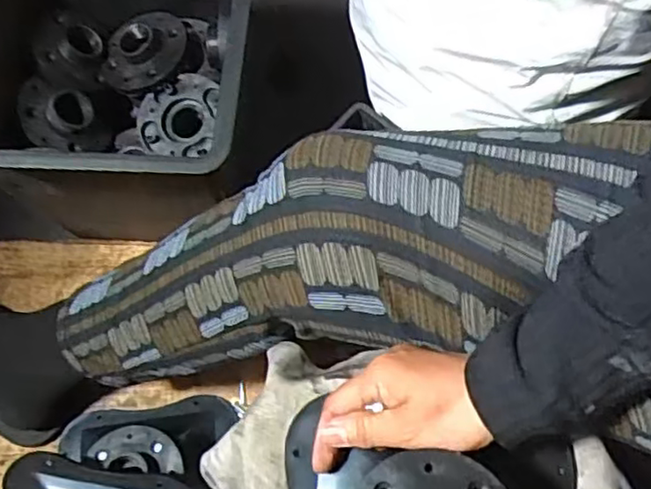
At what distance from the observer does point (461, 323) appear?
415 mm

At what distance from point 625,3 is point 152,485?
21.44 inches

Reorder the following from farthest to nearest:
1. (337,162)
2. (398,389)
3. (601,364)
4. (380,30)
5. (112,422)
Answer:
1. (112,422)
2. (380,30)
3. (337,162)
4. (398,389)
5. (601,364)

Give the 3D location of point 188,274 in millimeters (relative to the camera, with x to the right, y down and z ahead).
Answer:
(-103, 23, 501)

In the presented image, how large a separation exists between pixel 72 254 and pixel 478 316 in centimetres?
54.0

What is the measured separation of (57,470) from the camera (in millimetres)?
591

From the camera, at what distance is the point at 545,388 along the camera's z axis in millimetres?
355

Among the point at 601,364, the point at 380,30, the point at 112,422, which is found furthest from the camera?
the point at 112,422

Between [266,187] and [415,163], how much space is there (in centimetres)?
10.6

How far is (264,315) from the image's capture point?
18.67 inches

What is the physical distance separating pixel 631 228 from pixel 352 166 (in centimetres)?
17.0

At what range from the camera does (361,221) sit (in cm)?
41.9

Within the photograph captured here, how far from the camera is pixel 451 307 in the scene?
0.41 m

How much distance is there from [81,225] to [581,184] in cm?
54.4

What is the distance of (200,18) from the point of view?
727 mm

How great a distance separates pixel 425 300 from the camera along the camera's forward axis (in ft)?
1.39

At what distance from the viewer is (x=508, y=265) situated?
0.40 m

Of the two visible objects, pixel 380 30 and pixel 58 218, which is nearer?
pixel 380 30

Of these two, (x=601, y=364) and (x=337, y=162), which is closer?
(x=601, y=364)

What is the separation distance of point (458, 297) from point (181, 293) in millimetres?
217

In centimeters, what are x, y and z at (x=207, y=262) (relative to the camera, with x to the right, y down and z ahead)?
(-8.7, 1.3, 48.9)

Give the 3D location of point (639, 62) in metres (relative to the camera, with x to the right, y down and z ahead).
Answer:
(0.261, -0.151, 0.556)

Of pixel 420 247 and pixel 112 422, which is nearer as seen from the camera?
pixel 420 247
